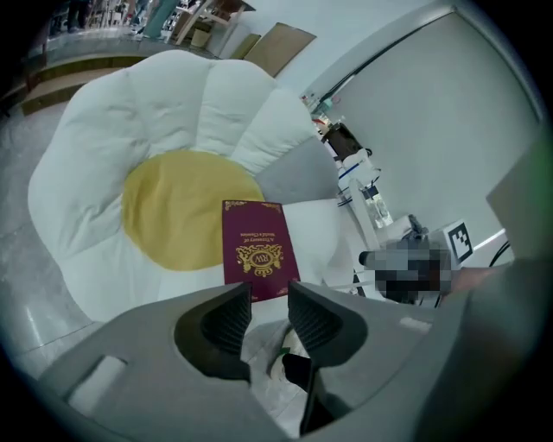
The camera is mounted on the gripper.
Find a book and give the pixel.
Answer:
(257, 251)
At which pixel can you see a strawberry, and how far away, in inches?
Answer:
The camera can't see the strawberry from here.
